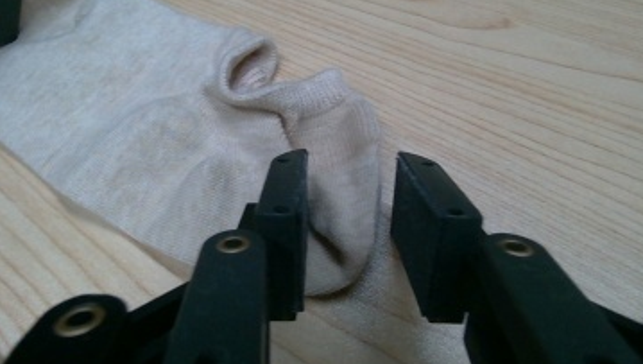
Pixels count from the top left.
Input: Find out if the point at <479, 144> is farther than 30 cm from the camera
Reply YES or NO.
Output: NO.
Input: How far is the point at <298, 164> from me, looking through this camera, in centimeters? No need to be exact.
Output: Approximately 9 cm.
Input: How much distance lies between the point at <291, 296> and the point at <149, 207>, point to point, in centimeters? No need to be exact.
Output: Around 5 cm, point to point.
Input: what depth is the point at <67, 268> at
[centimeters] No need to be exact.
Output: The depth is 11 cm.
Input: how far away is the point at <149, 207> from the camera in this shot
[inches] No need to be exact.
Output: I'd estimate 4 in.
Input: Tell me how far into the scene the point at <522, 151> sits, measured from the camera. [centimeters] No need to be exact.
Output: Close to 12 cm.
